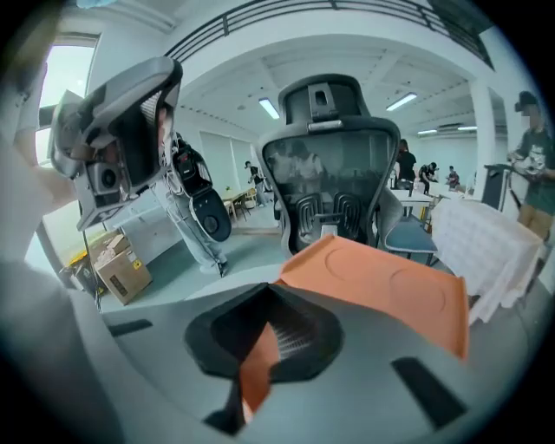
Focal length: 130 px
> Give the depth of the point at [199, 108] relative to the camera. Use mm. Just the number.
2191
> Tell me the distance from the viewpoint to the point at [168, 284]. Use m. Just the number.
1.323
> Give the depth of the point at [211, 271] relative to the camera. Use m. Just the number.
1.539
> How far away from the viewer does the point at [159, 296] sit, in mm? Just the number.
1139
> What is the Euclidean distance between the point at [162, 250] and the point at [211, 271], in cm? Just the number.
117.9
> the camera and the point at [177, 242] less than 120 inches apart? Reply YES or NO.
YES
